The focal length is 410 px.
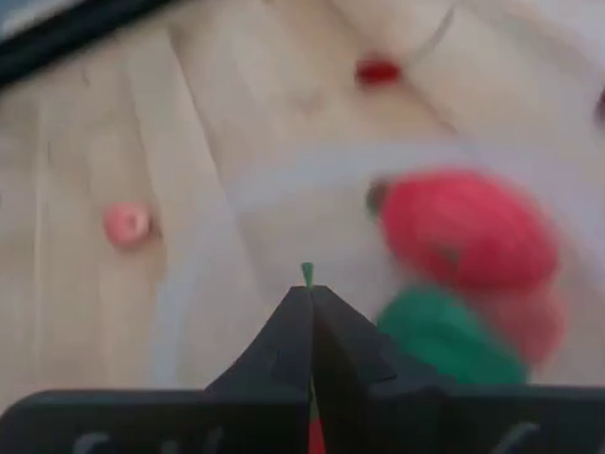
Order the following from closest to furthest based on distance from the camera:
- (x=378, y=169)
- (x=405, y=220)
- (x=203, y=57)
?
(x=405, y=220) → (x=378, y=169) → (x=203, y=57)

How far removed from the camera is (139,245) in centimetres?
24.6

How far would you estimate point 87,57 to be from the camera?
0.39m

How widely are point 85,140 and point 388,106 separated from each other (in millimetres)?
237

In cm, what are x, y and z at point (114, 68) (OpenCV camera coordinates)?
(-17.6, -14.7, 36.8)

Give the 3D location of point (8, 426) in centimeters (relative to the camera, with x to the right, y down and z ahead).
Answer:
(-2.5, 1.7, 3.3)

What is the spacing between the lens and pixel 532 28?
267 millimetres

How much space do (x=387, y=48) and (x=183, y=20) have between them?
0.689ft

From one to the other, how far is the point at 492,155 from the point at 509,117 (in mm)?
29

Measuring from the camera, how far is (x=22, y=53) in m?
0.40

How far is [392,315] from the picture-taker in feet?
0.47

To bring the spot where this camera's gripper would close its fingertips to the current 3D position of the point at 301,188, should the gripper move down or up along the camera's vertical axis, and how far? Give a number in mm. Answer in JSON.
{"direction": "up", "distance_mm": 42}

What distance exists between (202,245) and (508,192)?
15.7cm

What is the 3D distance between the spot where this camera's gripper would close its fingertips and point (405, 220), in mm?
66

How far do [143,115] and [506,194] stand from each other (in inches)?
10.61

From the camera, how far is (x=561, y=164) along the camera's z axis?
0.21 m

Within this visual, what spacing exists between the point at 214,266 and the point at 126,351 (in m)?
0.06

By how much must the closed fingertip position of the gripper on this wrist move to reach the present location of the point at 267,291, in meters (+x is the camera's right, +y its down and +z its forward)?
(-0.021, 0.014, 0.098)

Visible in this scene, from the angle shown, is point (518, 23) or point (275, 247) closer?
point (275, 247)

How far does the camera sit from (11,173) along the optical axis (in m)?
0.32

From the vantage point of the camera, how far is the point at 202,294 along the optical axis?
0.710 ft

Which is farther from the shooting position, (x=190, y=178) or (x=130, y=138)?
(x=130, y=138)

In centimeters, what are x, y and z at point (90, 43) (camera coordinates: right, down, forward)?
(-21.6, -18.7, 40.0)

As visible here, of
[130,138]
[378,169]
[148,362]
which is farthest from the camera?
[130,138]

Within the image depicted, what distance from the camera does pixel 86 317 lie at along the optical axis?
0.23 metres

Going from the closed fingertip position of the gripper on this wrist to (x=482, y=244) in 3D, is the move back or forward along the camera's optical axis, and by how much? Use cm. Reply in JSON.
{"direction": "forward", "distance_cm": 3.6}
